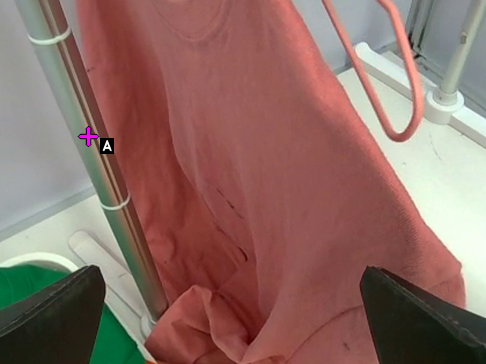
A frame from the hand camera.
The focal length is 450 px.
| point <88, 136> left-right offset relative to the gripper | Left by 9.2 cm. |
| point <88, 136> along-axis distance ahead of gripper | 13.6 cm. |
